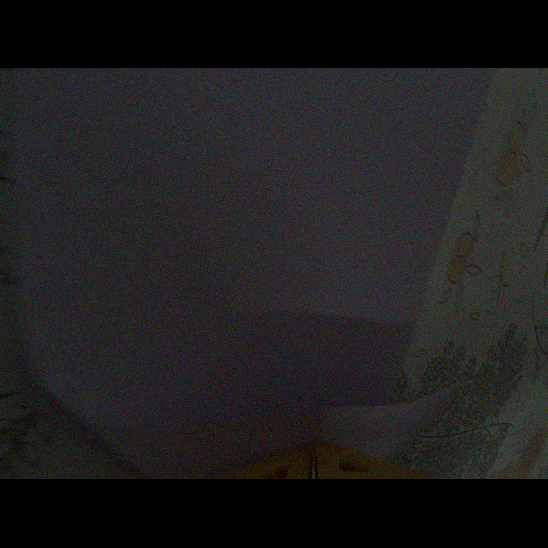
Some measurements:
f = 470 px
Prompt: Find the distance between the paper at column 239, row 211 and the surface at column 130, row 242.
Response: 0.8 inches

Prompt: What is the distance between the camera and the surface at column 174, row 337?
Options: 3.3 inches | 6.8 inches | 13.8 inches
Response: 3.3 inches

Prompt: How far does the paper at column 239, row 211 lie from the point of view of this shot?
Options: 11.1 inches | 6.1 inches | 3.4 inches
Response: 3.4 inches

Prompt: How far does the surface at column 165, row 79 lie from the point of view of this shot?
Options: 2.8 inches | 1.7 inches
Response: 2.8 inches

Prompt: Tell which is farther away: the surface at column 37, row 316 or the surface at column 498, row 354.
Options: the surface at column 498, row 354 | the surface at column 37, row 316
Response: the surface at column 498, row 354

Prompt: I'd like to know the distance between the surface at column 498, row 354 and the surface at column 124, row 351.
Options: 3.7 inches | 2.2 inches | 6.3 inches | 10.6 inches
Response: 6.3 inches

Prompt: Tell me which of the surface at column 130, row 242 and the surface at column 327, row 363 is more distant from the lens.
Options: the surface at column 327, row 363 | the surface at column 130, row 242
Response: the surface at column 327, row 363

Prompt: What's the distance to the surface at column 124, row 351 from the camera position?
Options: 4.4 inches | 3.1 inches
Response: 3.1 inches

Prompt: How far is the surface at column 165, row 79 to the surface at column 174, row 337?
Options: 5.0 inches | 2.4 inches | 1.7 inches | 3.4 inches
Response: 1.7 inches

